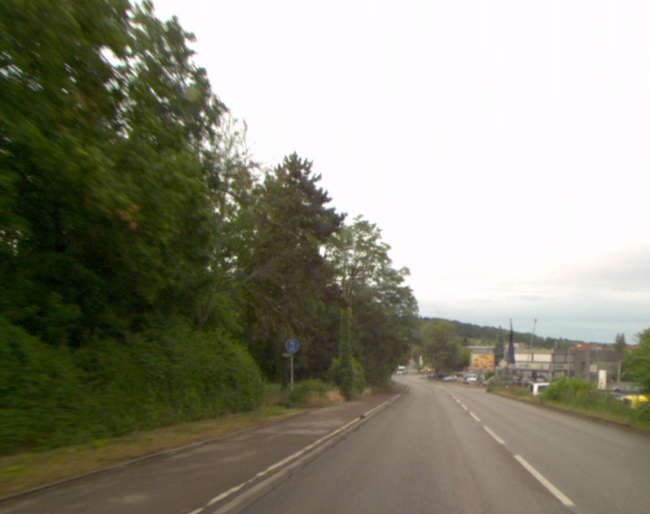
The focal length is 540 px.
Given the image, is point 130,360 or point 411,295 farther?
point 411,295

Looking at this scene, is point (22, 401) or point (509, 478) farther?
point (22, 401)

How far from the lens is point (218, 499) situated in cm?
685

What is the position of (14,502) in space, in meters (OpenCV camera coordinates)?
(-3.56, 2.88, 6.65)

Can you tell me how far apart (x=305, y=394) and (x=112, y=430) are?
525 inches

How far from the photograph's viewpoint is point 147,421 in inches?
507

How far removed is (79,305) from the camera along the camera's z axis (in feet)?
43.0

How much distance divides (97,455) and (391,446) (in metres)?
5.94

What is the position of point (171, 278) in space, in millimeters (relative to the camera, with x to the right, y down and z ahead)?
(-3277, 592, 13218)

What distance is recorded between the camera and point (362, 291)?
4787cm

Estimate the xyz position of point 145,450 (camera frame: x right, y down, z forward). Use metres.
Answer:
(-3.37, 3.72, 10.68)

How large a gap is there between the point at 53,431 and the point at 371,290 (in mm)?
37898

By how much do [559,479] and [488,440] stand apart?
5.10 m

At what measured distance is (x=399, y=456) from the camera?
34.9ft

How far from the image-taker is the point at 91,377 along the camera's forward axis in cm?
1159

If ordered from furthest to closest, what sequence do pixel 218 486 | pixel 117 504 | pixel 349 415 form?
pixel 349 415
pixel 218 486
pixel 117 504

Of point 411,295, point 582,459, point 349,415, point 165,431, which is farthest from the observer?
point 411,295

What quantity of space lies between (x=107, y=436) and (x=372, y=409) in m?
13.8

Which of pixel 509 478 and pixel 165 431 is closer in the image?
pixel 509 478

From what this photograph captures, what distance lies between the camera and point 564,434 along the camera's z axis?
13207 millimetres

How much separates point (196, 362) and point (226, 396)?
250 centimetres

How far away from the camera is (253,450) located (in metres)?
11.2

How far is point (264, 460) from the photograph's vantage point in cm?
995
